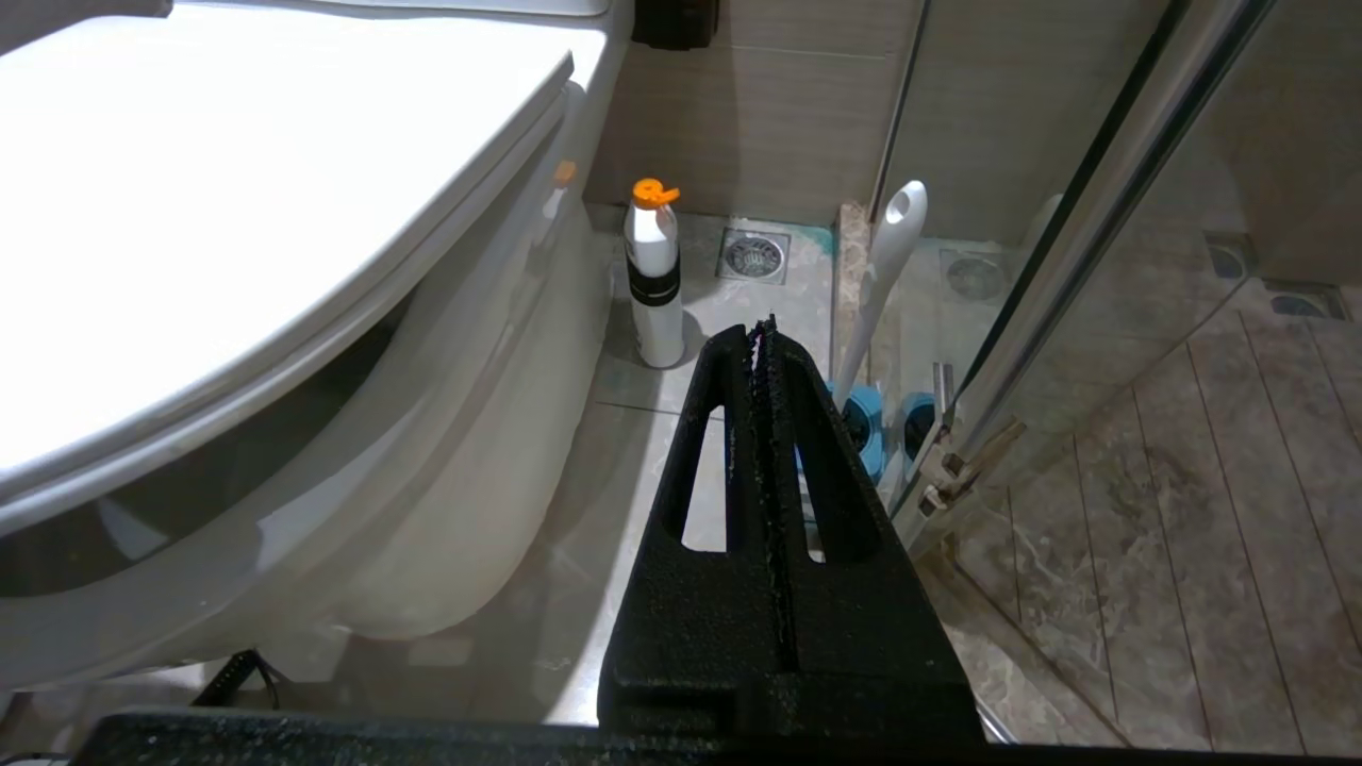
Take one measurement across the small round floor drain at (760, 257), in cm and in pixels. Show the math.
Actual size ≈ 8.1 cm
Edge pixels: (724, 253), (781, 260)
Size in pixels = √((781 - 724)² + (260 - 253)²) = 57 px
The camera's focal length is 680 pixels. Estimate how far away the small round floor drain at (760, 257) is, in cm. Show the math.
Depth = focal length × actual size / size in pixels = 680 × 8.1 / 57 = 96.6 cm
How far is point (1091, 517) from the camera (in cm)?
72.7
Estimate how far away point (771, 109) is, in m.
0.86
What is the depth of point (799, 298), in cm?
92.7
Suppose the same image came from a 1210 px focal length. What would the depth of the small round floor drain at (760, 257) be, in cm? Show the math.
Depth = focal length × actual size / size in pixels = 1210 × 8.1 / 57 = 171.9 cm
